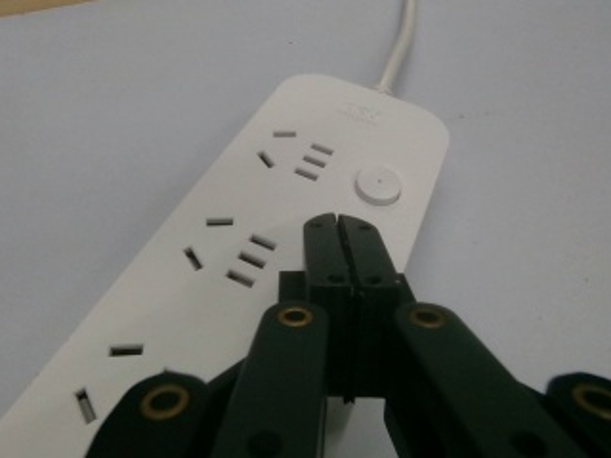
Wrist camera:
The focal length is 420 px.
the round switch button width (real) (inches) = 0.5
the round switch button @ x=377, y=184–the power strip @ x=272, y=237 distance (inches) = 1.5
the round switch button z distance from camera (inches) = 5.1
